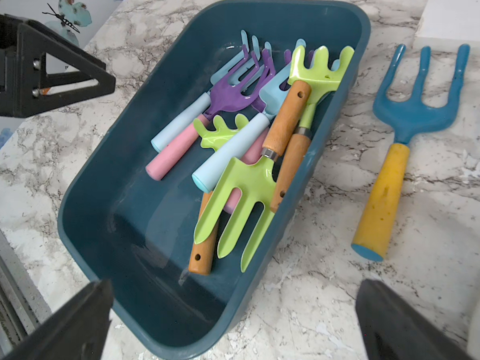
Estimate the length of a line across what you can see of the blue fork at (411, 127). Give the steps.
Real span ~ 20.3 cm
Edge pixels: (387, 250), (427, 46)
Apparent span = sqrt((427 - 387)**2 + (250 - 46)**2) = 208 px
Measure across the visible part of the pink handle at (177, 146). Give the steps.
Real span ~ 7.8 cm
Edge pixels: (150, 176), (194, 129)
Apparent span = sqrt((194 - 150)**2 + (176 - 129)**2) = 64 px
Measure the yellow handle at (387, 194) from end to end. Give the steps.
Real span ~ 10.3 cm
Edge pixels: (365, 257), (405, 144)
Apparent span = sqrt((405 - 365)**2 + (257 - 144)**2) = 120 px
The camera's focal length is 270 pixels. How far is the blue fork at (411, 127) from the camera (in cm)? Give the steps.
Depth = focal length * real span / apparent span = 270 * 20.3 / 208 = 26.4 cm
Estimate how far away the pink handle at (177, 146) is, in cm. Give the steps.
Depth = focal length * real span / apparent span = 270 * 7.8 / 64 = 32.9 cm
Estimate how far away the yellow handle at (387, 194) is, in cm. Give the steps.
Depth = focal length * real span / apparent span = 270 * 10.3 / 120 = 23.2 cm
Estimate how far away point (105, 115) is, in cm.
48.8
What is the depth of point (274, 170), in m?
0.29
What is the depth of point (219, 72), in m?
0.39
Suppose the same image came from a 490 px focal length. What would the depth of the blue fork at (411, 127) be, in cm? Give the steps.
Depth = focal length * real span / apparent span = 490 * 20.3 / 208 = 47.8 cm
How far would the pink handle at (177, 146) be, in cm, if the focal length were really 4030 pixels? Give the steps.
Depth = focal length * real span / apparent span = 4030 * 7.8 / 64 = 491.2 cm
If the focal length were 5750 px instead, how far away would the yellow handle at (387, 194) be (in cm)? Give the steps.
Depth = focal length * real span / apparent span = 5750 * 10.3 / 120 = 493.5 cm
